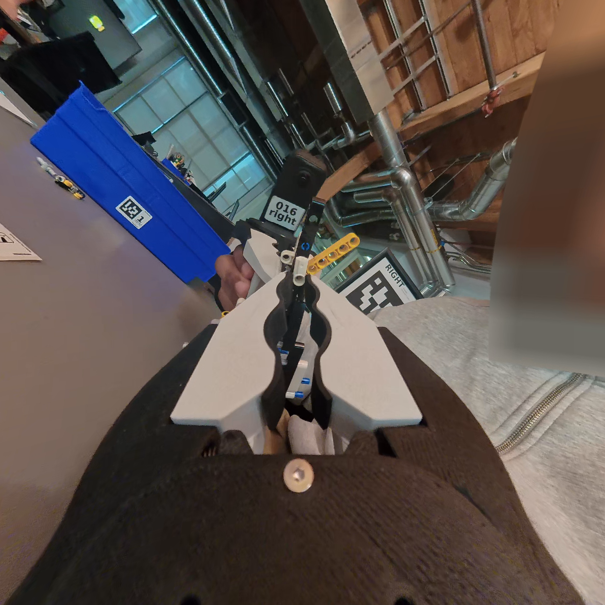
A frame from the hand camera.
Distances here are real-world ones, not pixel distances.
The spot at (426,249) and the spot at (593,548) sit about 10.3 feet from each other.
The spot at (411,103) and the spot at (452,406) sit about 12.8 feet from each other.
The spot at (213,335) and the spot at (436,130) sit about 12.4 feet from each other.
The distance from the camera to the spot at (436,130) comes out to 9.5 feet.
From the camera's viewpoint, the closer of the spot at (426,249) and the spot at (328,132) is the spot at (426,249).
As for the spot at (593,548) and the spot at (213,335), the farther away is the spot at (593,548).
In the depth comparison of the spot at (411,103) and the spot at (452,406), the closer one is the spot at (452,406).
